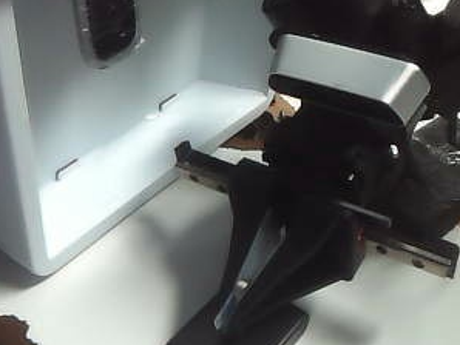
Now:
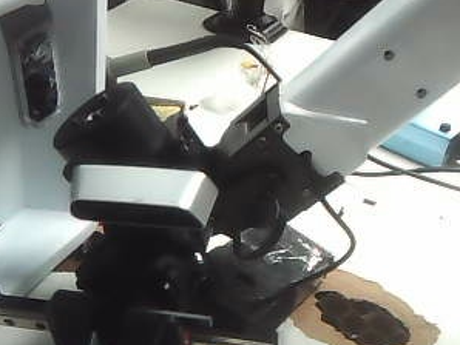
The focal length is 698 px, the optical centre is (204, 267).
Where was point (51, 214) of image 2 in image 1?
[226, 90]
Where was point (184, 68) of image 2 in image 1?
out of view
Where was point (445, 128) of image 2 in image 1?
out of view
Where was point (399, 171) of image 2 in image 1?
out of view
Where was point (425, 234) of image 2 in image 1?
out of view
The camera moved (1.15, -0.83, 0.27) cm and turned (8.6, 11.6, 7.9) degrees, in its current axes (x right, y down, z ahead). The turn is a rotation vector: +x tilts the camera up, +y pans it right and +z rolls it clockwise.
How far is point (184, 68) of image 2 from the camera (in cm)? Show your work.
In image 1: out of view, so can't triangulate
Depth ≈ 80.2 cm
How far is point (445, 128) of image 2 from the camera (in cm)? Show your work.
In image 1: out of view, so can't triangulate
Depth ≈ 66.7 cm
